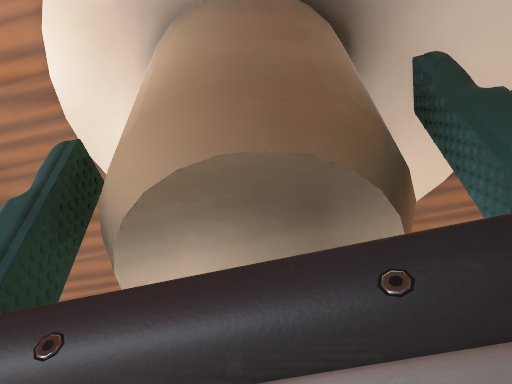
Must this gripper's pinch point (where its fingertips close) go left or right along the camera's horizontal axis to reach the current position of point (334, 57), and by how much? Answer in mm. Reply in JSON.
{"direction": "right", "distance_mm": 27}

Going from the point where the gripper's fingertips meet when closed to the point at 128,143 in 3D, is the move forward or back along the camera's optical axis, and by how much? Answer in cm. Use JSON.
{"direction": "back", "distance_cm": 4.2}

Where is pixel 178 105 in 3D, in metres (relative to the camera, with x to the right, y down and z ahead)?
(-0.018, -0.020, 0.104)

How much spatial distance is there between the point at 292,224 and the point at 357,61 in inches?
4.41

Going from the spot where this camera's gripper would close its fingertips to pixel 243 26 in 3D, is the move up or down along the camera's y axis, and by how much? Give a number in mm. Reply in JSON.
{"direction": "up", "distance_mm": 28}

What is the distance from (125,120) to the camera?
0.675ft

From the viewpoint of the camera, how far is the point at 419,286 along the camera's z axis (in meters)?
0.058

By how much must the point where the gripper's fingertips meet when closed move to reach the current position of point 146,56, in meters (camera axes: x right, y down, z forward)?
(-0.043, -0.034, 0.037)

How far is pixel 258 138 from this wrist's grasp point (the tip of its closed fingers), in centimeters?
5.7

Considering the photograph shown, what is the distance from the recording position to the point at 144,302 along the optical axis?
68 mm

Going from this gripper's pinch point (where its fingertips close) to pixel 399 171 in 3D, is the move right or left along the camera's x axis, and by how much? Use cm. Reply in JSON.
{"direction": "right", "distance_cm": 3.9}

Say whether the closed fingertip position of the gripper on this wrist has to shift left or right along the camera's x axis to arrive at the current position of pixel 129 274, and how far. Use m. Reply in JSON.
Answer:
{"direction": "left", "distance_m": 0.029}

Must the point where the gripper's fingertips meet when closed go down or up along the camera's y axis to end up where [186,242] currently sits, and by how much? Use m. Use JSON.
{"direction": "down", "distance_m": 0.035}

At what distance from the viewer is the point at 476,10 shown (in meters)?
0.181

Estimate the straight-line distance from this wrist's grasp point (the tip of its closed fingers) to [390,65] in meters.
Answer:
0.082

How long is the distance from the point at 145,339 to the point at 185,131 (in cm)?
5.1

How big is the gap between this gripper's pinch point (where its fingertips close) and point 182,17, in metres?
0.055

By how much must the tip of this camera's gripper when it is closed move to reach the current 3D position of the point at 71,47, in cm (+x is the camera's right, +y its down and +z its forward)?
(-7.4, -3.8, 3.5)

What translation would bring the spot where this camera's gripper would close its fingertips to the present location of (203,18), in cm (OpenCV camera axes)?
(-1.5, -3.7, 0.3)
